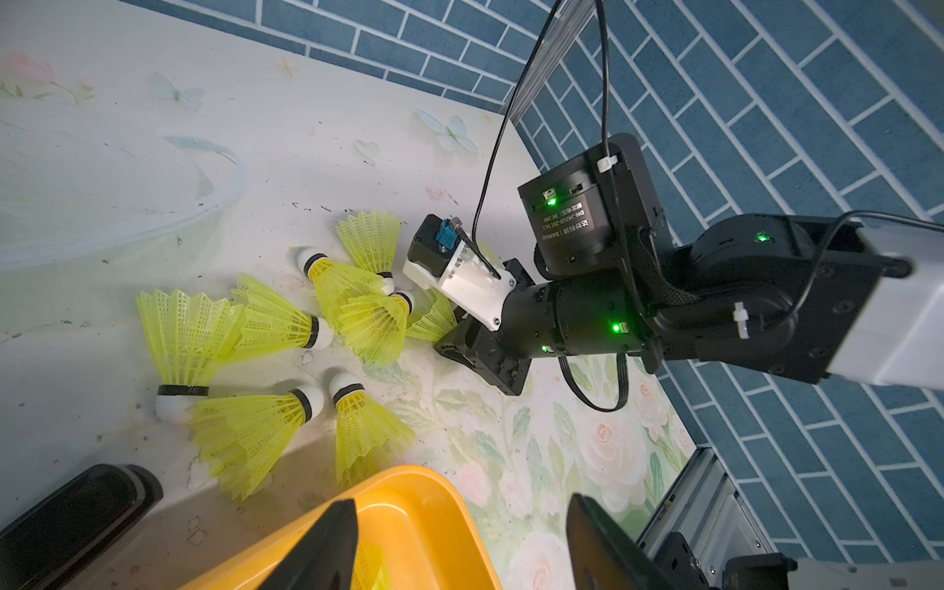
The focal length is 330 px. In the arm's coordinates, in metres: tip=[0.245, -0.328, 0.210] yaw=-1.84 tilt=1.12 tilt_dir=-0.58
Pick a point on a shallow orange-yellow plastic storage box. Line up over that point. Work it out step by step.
Shallow orange-yellow plastic storage box: pixel (414, 517)
Where the gripper would land: (313, 525)
Error right in the image ≈ 0.075 m
Error up in the image ≈ 0.006 m
Image right, in the arm's axes = (cos(yaw), sin(yaw)) = (cos(-1.84), sin(-1.84)) = (-0.266, -0.964)
Image up, in the arm's axes = (-sin(yaw), cos(yaw)) = (0.964, -0.266)
Move = error right × image right + error up × image up = 0.075 × (-0.266, -0.964) + 0.006 × (0.964, -0.266) = (-0.014, -0.074) m
Target = tip + move = (0.245, -0.328) + (-0.014, -0.074) = (0.231, -0.402) m
Length of the move = √((-0.014)² + (-0.074)²) = 0.075 m
Already lined up (within 0.02 m)? 0.075 ≥ 0.02, so no
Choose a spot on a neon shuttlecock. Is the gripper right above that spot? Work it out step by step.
Neon shuttlecock: pixel (191, 326)
Where the gripper would land: (313, 525)
Error right in the image ≈ -0.107 m
Error up in the image ≈ 0.100 m
Image right, in the arm's axes = (cos(yaw), sin(yaw)) = (cos(-1.84), sin(-1.84)) = (-0.266, -0.964)
Image up, in the arm's axes = (-sin(yaw), cos(yaw)) = (0.964, -0.266)
Move = error right × image right + error up × image up = -0.107 × (-0.266, -0.964) + 0.100 × (0.964, -0.266) = (0.125, 0.077) m
Target = tip + move = (0.245, -0.328) + (0.125, 0.077) = (0.370, -0.251) m
Length of the move = √(0.125² + 0.077²) = 0.147 m
Lined up (within 0.02 m)? 0.147 ≥ 0.02, so no
